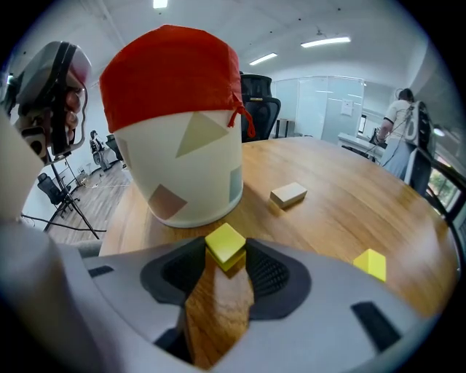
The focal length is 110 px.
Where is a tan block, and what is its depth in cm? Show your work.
Location: (288, 195)
Opposite edges: (284, 185), (293, 205)
Size in the image = sqrt((293 - 284)^2 + (205 - 185)^2) = 22 px
Actual size: about 3.5 cm
Distance from the camera = focal length * actual size / size in the image = 110 * 3.5 / 22 = 17.5 cm
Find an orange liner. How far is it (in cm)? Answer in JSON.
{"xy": [175, 95], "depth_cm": 6.0}
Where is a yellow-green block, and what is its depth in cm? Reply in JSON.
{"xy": [225, 244], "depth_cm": 10.5}
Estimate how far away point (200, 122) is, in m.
0.079
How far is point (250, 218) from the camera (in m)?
0.149
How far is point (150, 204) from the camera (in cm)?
12.5
